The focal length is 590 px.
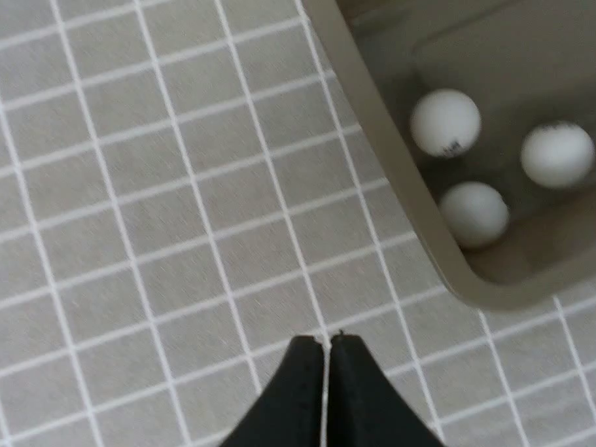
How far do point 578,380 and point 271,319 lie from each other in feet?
0.641

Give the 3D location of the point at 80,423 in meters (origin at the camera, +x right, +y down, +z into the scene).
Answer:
(-0.125, 0.115, 0.343)

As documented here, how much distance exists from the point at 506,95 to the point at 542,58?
3.5cm

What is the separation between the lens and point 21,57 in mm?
366

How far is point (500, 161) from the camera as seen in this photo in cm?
36.9

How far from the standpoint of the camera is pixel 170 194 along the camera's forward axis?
36.1 centimetres

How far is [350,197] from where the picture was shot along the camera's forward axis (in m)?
0.367

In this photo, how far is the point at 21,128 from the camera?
0.361 m

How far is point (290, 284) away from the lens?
0.359 metres

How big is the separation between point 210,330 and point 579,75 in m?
0.283

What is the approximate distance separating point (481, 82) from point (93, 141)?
0.797 feet

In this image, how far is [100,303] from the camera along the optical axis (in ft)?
1.153

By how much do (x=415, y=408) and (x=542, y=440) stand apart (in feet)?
0.268

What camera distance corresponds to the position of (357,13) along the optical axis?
370 millimetres

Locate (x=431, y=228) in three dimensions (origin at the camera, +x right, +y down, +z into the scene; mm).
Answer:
(61, 2, 269)

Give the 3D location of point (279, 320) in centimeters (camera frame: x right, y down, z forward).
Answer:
(-1.1, 5.9, 35.7)

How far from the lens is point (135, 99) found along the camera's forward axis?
0.366 meters

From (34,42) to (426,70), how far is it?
9.51 inches
